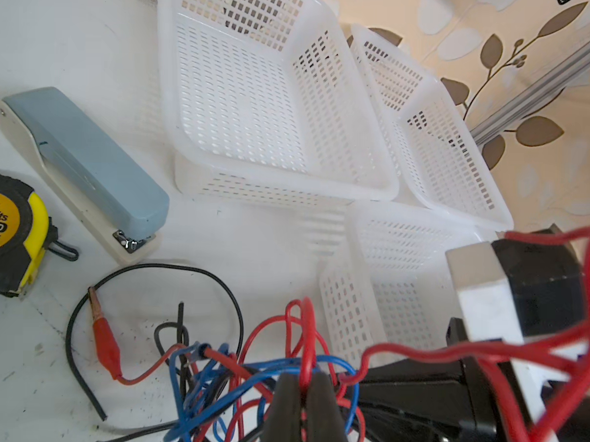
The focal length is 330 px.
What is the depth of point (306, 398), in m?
0.082
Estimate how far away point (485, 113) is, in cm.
82.3
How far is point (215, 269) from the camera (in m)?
0.319
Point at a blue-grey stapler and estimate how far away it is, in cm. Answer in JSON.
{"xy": [114, 196], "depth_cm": 23.4}
